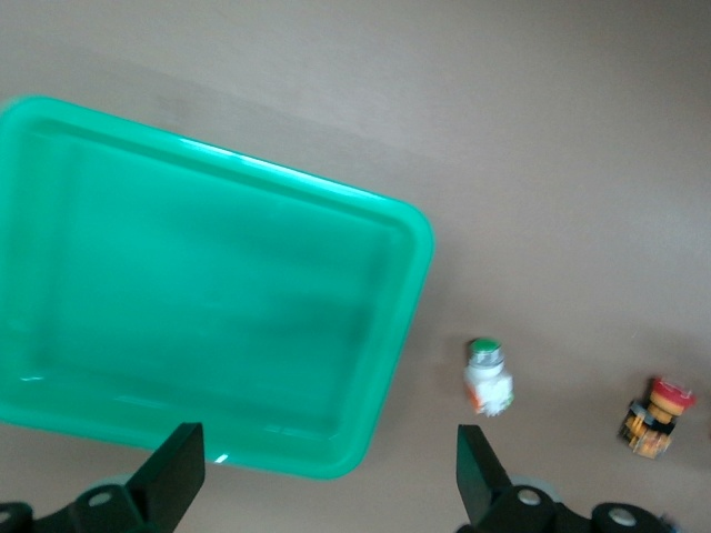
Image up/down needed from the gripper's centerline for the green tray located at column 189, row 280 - up
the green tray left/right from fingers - left 13.6 centimetres
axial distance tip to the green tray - 20.9 centimetres
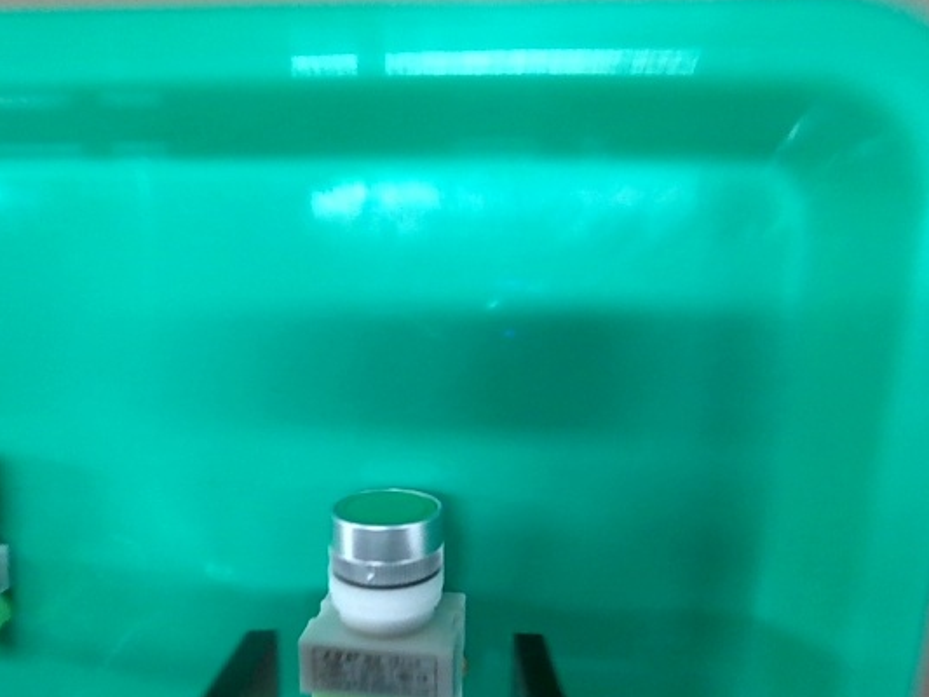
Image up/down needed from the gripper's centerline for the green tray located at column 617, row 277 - up
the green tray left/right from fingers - right 5.2 centimetres
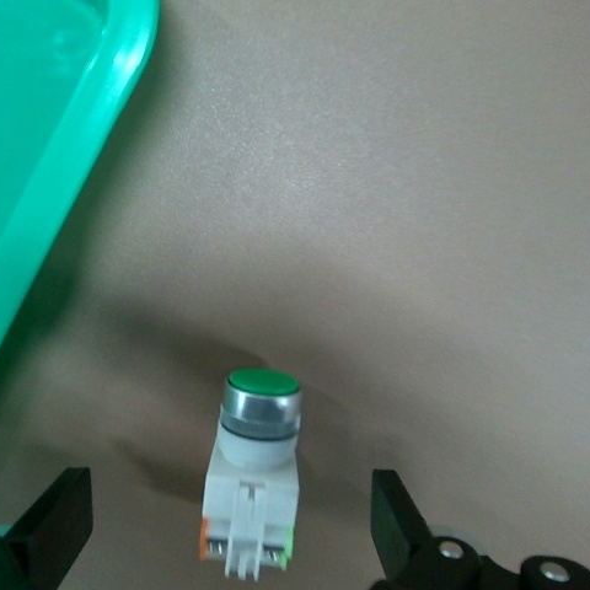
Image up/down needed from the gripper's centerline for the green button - up
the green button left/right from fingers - right 1.0 centimetres
